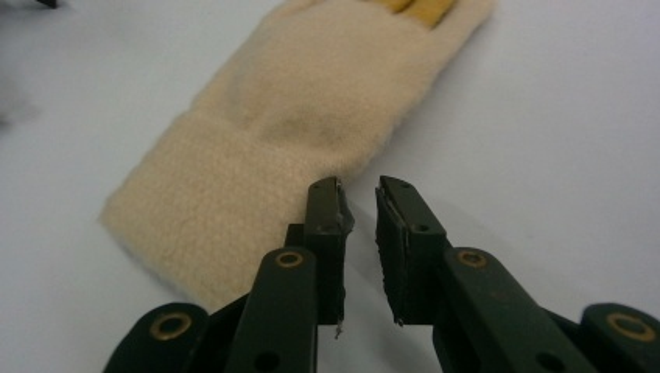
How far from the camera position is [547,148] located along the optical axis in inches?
5.17

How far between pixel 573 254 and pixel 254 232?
0.345ft

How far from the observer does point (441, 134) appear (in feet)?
0.46

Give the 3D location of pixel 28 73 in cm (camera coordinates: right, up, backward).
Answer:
(-16.6, 6.2, -18.5)

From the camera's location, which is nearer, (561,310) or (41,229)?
(561,310)

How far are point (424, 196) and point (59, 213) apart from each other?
15.1 centimetres

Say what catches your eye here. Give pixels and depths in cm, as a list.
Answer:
- glove (312, 117): 12.4 cm

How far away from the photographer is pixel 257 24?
18.5cm

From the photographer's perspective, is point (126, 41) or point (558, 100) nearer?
point (558, 100)

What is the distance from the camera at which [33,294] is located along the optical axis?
127 mm

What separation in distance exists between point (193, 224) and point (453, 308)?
0.273 feet

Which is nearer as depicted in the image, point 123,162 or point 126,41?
point 123,162

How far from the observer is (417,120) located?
5.54 inches

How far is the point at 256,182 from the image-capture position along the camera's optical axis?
115 mm

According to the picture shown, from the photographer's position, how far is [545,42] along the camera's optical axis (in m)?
0.16

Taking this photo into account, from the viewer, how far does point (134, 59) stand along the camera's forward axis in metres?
0.18

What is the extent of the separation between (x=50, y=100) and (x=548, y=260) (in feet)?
0.78

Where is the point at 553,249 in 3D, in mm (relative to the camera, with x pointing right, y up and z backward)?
(76, -21, -113)
